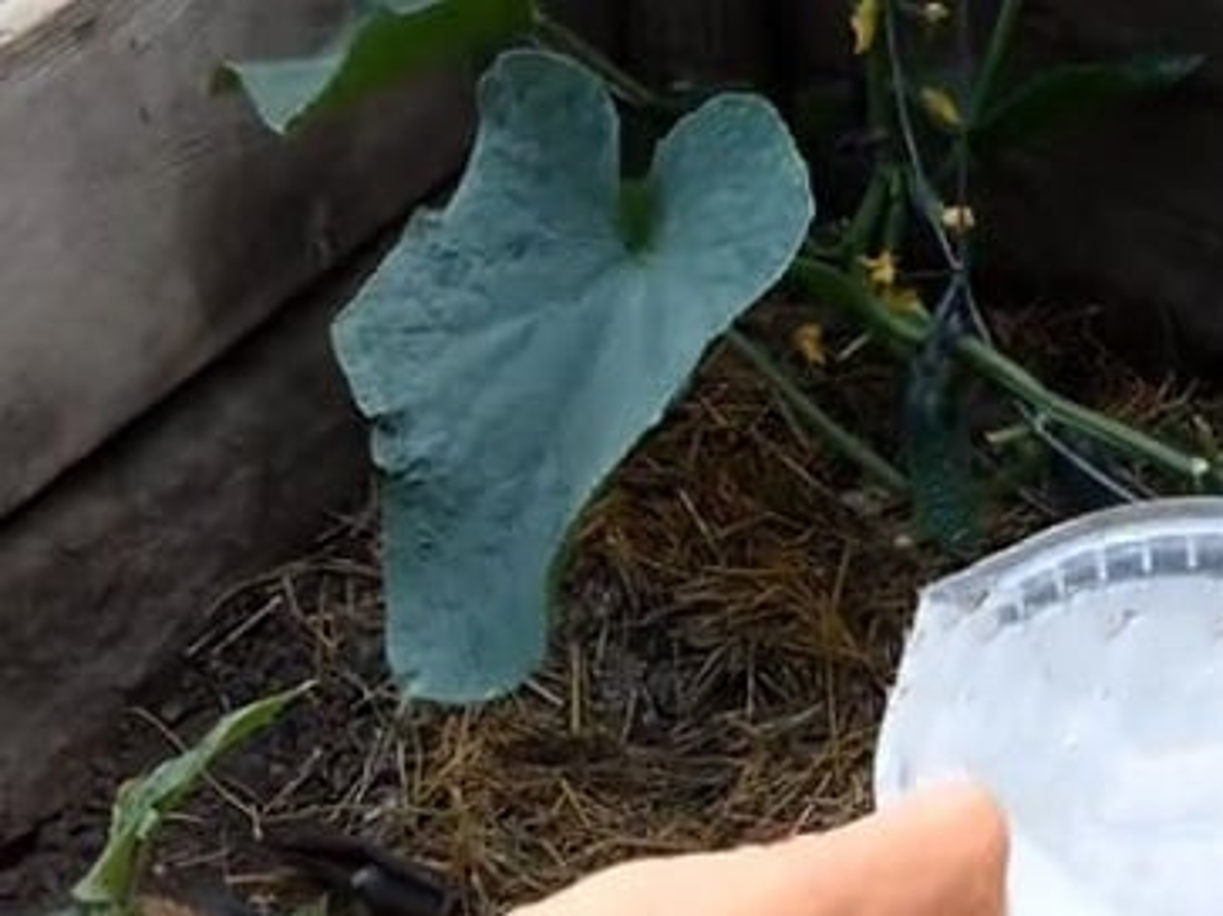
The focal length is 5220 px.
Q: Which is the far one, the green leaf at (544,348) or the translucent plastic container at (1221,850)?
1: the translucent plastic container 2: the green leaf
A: 2
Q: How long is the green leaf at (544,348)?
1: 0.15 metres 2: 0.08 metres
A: 1
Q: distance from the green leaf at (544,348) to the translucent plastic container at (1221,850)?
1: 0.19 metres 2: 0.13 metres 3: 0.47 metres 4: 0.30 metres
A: 4
